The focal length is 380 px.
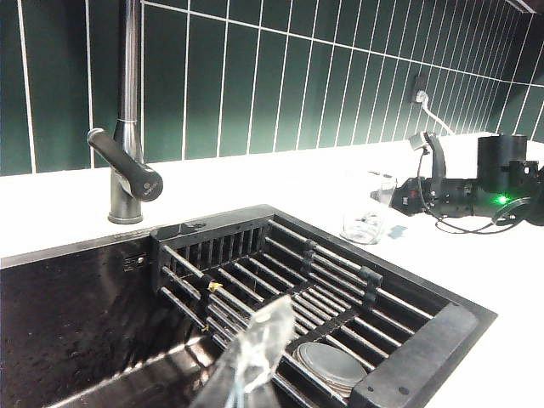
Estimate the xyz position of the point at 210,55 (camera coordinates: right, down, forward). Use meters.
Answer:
(-0.116, -0.252, 0.653)

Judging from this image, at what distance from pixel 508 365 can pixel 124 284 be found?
448 millimetres

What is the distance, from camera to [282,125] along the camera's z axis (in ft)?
2.745

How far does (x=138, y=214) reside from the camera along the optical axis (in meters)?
0.550

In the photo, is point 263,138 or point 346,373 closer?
point 346,373

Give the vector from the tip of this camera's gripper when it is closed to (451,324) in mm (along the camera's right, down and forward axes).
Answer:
(189, 87, 310)

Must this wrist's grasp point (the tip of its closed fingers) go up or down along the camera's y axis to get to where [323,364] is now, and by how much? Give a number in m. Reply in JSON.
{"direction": "down", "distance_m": 0.128}

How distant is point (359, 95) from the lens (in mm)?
1004

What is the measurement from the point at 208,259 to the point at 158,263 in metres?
0.083

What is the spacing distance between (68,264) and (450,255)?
0.530 m

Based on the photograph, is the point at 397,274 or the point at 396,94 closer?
the point at 397,274

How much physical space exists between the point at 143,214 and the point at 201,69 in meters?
0.263

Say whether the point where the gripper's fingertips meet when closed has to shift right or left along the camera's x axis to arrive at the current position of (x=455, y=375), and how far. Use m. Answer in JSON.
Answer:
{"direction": "right", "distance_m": 0.168}

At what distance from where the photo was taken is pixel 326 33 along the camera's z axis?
0.839 metres

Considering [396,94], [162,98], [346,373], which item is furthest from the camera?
[396,94]

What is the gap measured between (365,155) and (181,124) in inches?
24.18

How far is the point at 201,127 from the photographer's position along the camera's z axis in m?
0.689

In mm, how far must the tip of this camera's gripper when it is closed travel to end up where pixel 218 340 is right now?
364

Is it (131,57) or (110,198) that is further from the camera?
(110,198)

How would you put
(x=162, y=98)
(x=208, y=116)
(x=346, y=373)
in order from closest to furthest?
(x=346, y=373) < (x=162, y=98) < (x=208, y=116)

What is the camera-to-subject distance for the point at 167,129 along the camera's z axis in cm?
64.3

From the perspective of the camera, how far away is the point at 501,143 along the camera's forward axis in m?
0.508

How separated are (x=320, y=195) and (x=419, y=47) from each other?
0.640 meters

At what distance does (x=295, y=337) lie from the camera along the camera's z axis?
1.509 feet

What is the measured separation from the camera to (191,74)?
64.0cm

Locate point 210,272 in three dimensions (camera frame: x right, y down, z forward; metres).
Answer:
(-0.103, 0.100, 0.574)

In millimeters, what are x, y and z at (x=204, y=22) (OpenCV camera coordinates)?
(-121, -295, 625)
